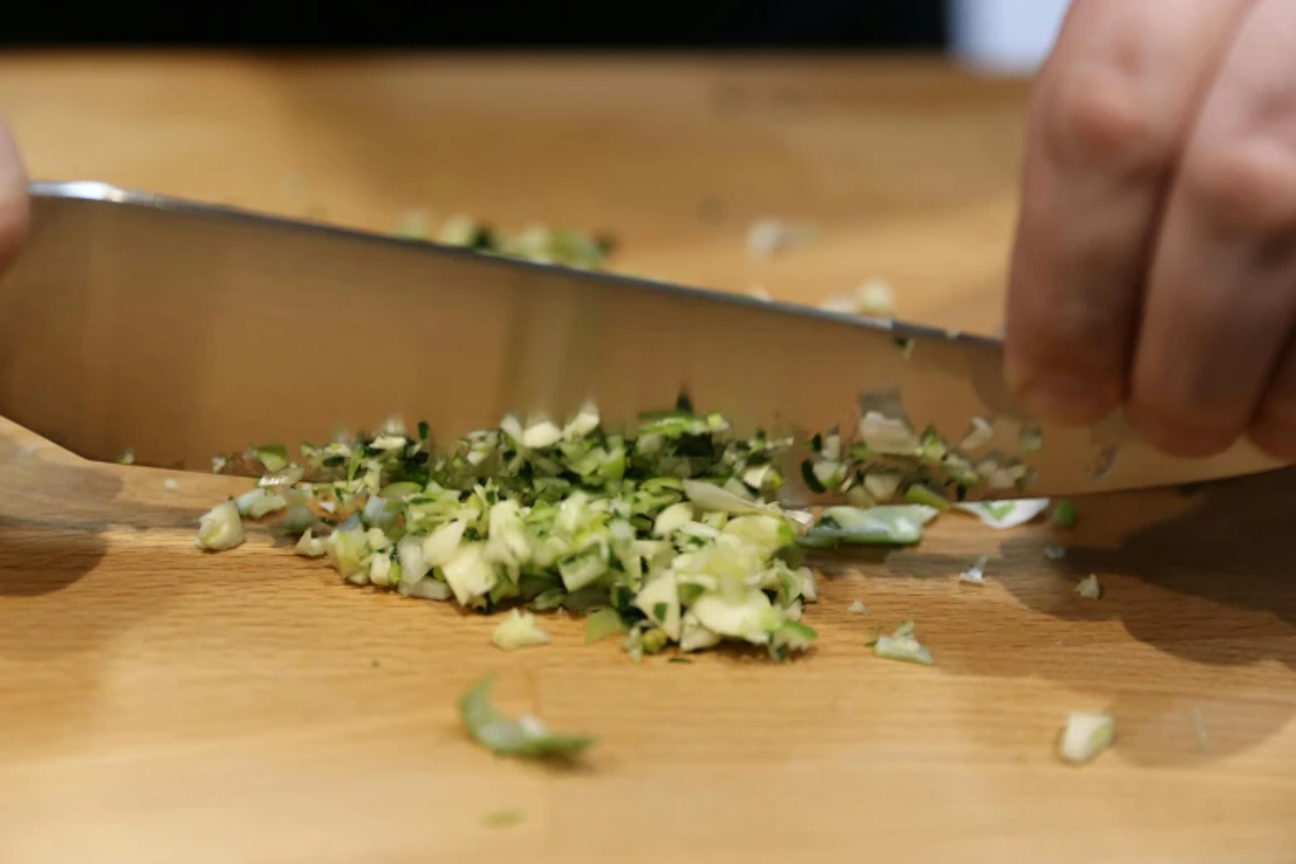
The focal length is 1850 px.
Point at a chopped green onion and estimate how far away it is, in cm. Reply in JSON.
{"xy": [512, 730], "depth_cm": 25.8}
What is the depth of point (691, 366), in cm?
28.5
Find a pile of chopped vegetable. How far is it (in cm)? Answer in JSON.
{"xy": [608, 520], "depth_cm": 27.9}
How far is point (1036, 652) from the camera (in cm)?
27.9
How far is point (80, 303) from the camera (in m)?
0.27
